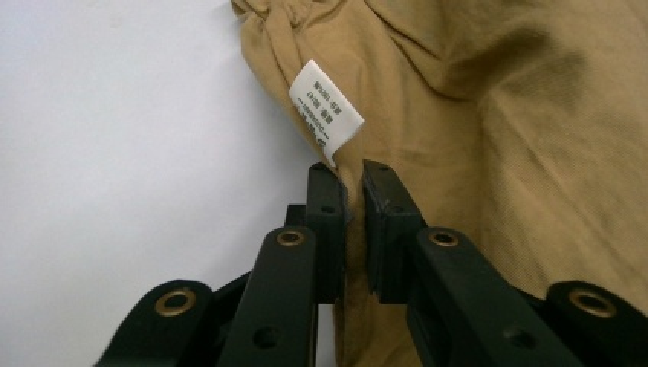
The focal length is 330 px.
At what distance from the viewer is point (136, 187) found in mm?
129

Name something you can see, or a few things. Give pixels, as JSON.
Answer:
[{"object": "white care label", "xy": [326, 112]}]

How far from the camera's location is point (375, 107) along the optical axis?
13.4 cm

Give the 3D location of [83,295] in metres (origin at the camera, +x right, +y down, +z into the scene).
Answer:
(-0.082, 0.038, 0.112)

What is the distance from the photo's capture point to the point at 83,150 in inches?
5.31

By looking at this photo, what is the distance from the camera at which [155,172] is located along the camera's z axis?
0.132 m

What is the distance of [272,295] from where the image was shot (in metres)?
0.057

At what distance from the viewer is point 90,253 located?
11.8cm

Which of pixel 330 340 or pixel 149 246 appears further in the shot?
pixel 149 246

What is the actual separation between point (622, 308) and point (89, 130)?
0.177m

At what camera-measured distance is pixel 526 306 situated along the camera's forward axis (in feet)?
0.175

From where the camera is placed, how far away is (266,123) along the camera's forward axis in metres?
0.143

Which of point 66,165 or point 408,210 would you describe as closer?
point 408,210

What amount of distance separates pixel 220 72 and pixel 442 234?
0.412 ft

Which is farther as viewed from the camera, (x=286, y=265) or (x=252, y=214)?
(x=252, y=214)

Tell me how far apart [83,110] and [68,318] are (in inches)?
3.39

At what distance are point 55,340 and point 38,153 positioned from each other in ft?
0.245

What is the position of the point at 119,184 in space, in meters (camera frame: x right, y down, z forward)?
(-0.080, 0.000, 0.129)
